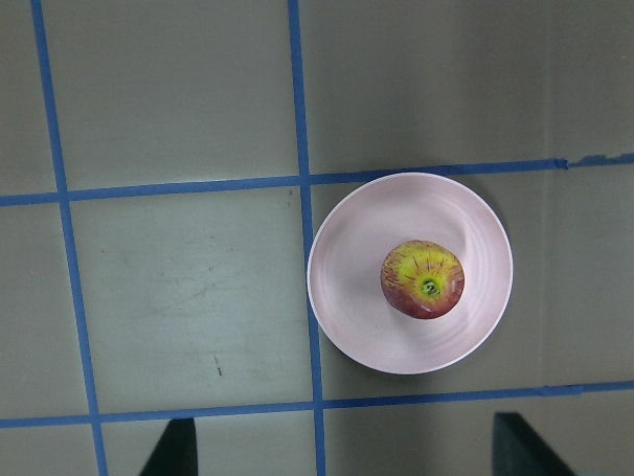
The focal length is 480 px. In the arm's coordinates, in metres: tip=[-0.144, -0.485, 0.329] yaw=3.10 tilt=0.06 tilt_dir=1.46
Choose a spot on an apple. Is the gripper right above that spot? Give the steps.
Apple: pixel (422, 277)
Spot straight below the gripper: (317, 258)
Gap right in the image ~ 0.090 m
Gap up in the image ~ -0.009 m
Image right, in the arm's axes = (cos(yaw), sin(yaw)) = (cos(3.10), sin(3.10)) = (-0.999, 0.042)
Image up, in the arm's axes = (-sin(yaw), cos(yaw)) = (-0.042, -0.999)
Move = gap right * image right + gap up * image up = 0.090 * (-0.999, 0.042) + (-0.009) * (-0.042, -0.999) = (-0.090, 0.013) m
Goal = tip + move = (-0.144, -0.485) + (-0.090, 0.013) = (-0.234, -0.472) m
Distance to move = sqrt((-0.090)**2 + 0.013**2) = 0.091 m
Lined up (within 0.02 m)? 0.091 >= 0.02, so no
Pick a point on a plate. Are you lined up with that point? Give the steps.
Plate: pixel (394, 209)
Spot straight below the gripper: (317, 258)
Gap right in the image ~ 0.077 m
Gap up in the image ~ 0.045 m
Image right, in the arm's axes = (cos(yaw), sin(yaw)) = (cos(3.10), sin(3.10)) = (-0.999, 0.042)
Image up, in the arm's axes = (-sin(yaw), cos(yaw)) = (-0.042, -0.999)
Move = gap right * image right + gap up * image up = 0.077 * (-0.999, 0.042) + 0.045 * (-0.042, -0.999) = (-0.079, -0.042) m
Goal = tip + move = (-0.144, -0.485) + (-0.079, -0.042) = (-0.223, -0.527) m
Distance to move = sqrt((-0.079)**2 + (-0.042)**2) = 0.089 m
Lined up (within 0.02 m)? 0.089 >= 0.02, so no
